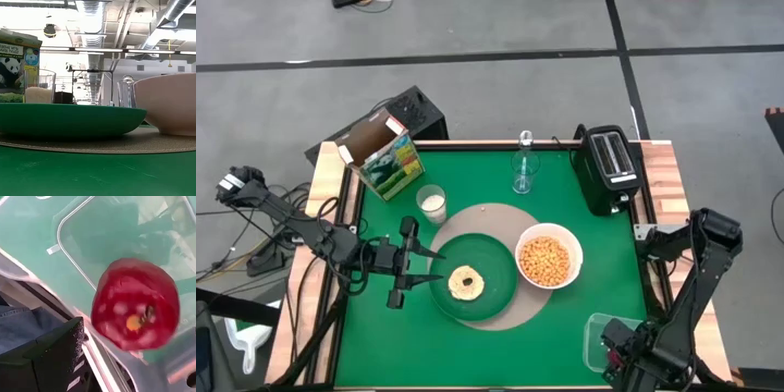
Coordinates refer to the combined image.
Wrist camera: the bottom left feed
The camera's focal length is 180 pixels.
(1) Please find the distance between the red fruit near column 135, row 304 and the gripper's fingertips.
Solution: The gap is 0.014 m.
